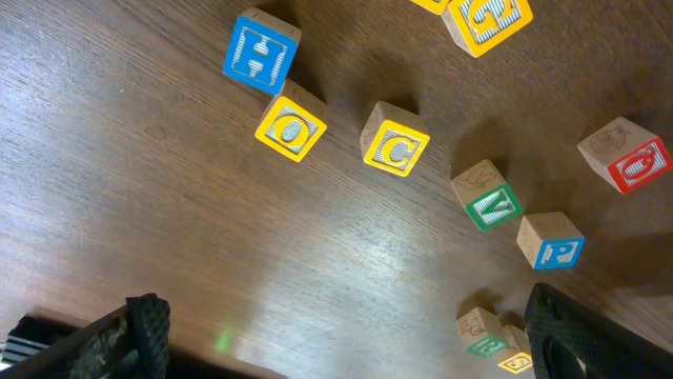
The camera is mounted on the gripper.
1. Does sliding the wooden cube located at x=487, y=198 across to the green-faced cube located at x=480, y=330 bring it closer to the camera or take it farther from the camera?
Farther.
2. Is the green-faced cube located at x=480, y=330 narrow enough for the robot's fingers, which open to 5.2cm?
Yes.
3. To head to the green-faced cube located at x=480, y=330, should the blue-faced cube located at x=550, y=240 move down or up in the image?
Down.
4. what's the camera-frame offset from the blue-faced cube located at x=550, y=240 to the wooden cube located at x=487, y=198 (left/right, up/down, forward/back)?
Left: 5.6cm, up: 3.1cm, back: 2.3cm.
5. In which direction, left or right, would the green-faced cube located at x=480, y=330 need to slide to be horizontally centred in this wrist-camera image?
Left.
